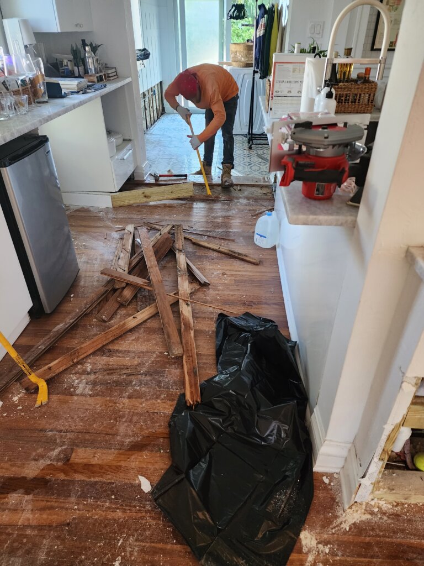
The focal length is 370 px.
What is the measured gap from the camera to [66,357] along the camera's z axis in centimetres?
176

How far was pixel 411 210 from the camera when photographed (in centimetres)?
81

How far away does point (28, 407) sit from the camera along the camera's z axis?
159cm

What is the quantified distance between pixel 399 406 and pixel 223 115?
2807 millimetres

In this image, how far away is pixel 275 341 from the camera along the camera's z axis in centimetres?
164

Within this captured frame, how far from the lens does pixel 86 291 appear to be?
231cm

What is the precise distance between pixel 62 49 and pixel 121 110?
0.71 m

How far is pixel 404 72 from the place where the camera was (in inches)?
29.3

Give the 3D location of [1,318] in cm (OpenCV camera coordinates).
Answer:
(-98, 17, 172)

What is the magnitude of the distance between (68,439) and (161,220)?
2024mm

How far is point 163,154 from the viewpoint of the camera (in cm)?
480

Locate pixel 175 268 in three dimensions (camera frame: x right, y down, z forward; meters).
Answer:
(-0.25, -0.10, 2.54)

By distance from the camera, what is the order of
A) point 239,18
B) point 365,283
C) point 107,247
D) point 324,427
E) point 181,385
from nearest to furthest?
1. point 365,283
2. point 324,427
3. point 181,385
4. point 107,247
5. point 239,18

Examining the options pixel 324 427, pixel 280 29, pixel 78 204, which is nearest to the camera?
pixel 324 427

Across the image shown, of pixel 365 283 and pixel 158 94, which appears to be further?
pixel 158 94

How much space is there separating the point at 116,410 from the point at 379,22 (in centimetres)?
454

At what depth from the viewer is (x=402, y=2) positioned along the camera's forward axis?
3.69 m

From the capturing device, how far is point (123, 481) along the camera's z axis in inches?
51.8

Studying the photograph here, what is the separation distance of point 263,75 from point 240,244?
8.46ft

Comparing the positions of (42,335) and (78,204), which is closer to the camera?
(42,335)

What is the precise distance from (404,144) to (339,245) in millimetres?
442

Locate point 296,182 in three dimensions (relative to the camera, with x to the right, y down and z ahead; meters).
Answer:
(0.27, -0.33, 1.19)

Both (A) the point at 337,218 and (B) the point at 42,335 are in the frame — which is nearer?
(A) the point at 337,218
